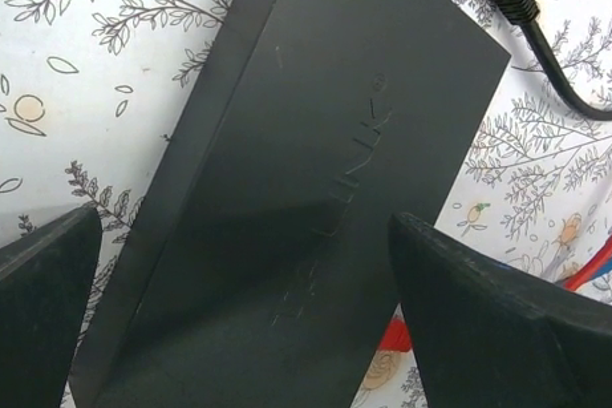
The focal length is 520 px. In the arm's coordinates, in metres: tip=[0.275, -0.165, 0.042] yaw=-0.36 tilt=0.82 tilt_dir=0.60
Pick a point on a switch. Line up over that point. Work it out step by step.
Switch: at (299, 170)
Spot straight below the gripper: (242, 223)
Gap right in the image ≈ 0.017 m
Gap up in the image ≈ 0.014 m
Image right, in the arm's axes = (cos(yaw), sin(yaw)) = (cos(-0.36), sin(-0.36)) = (0.936, -0.352)
Image up, in the arm's axes = (-sin(yaw), cos(yaw)) = (0.352, 0.936)
Move = gap right × image right + gap up × image up = 0.017 × (0.936, -0.352) + 0.014 × (0.352, 0.936) = (0.021, 0.007) m
Target = tip + move = (0.275, -0.165) + (0.021, 0.007) = (0.296, -0.158) m
Length of the move = √(0.021² + 0.007²) = 0.022 m
Lined up already (within 0.02 m)? 0.022 ≥ 0.02, so no
